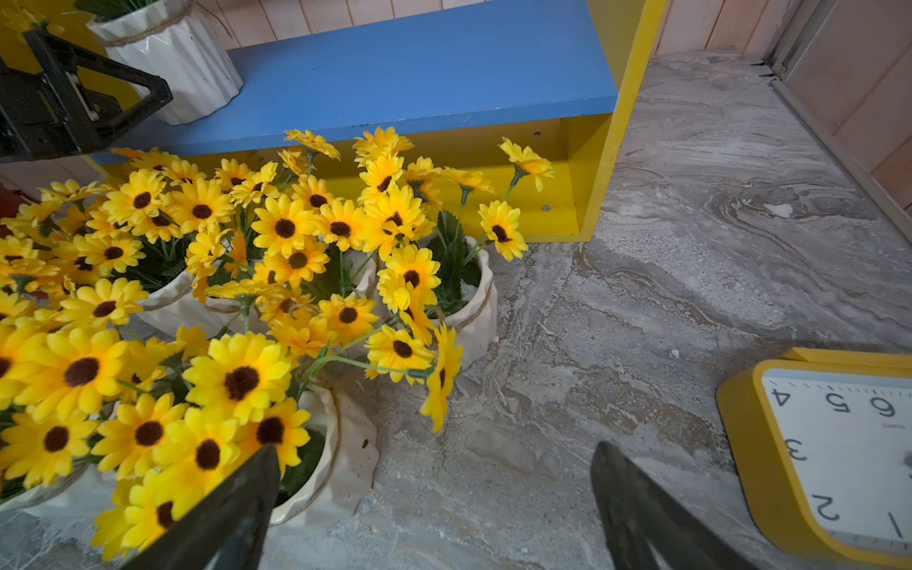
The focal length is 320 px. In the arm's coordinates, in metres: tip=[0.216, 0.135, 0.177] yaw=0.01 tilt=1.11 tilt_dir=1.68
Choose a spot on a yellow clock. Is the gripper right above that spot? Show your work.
Yellow clock: at (815, 410)
Where the gripper would land: (487, 504)
Offset right in the image ≈ 0.207 m
Offset up in the image ≈ 0.042 m
Image right, in the arm's axes = (cos(yaw), sin(yaw)) = (cos(0.01), sin(0.01)) = (1.000, 0.010)
Image up, in the arm's axes = (-sin(yaw), cos(yaw)) = (-0.010, 1.000)
Move = offset right * image right + offset up * image up = 0.207 * (1.000, 0.010) + 0.042 * (-0.010, 1.000) = (0.207, 0.044) m
New position = tip + move = (0.216, 0.135) + (0.207, 0.044) = (0.423, 0.179) m
Distance to move = sqrt(0.207^2 + 0.044^2) = 0.212 m
Lined up (within 0.02 m)? 0.212 >= 0.02, so no
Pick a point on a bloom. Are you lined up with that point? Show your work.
Bloom: at (498, 216)
Where the gripper would land: (487, 504)
Offset right in the image ≈ 0.030 m
Offset up in the image ≈ 0.137 m
Image right, in the arm's axes = (cos(yaw), sin(yaw)) = (cos(0.01), sin(0.01)) = (1.000, 0.010)
Image up, in the arm's axes = (-sin(yaw), cos(yaw)) = (-0.010, 1.000)
Move = offset right * image right + offset up * image up = 0.030 * (1.000, 0.010) + 0.137 * (-0.010, 1.000) = (0.029, 0.137) m
New position = tip + move = (0.216, 0.135) + (0.029, 0.137) = (0.245, 0.272) m
Distance to move = sqrt(0.029^2 + 0.137^2) = 0.140 m
Lined up (within 0.02 m)? 0.140 >= 0.02, so no
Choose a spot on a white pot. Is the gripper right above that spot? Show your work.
White pot: at (340, 481)
Where the gripper would land: (487, 504)
Offset right in the image ≈ -0.086 m
Offset up in the image ≈ 0.008 m
Image right, in the arm's axes = (cos(yaw), sin(yaw)) = (cos(0.01), sin(0.01)) = (1.000, 0.010)
Image up, in the arm's axes = (-sin(yaw), cos(yaw)) = (-0.010, 1.000)
Move = offset right * image right + offset up * image up = -0.086 * (1.000, 0.010) + 0.008 * (-0.010, 1.000) = (-0.086, 0.007) m
New position = tip + move = (0.216, 0.135) + (-0.086, 0.007) = (0.130, 0.142) m
Distance to move = sqrt((-0.086)^2 + 0.007^2) = 0.086 m
Lined up (within 0.02 m)? 0.086 >= 0.02, so no
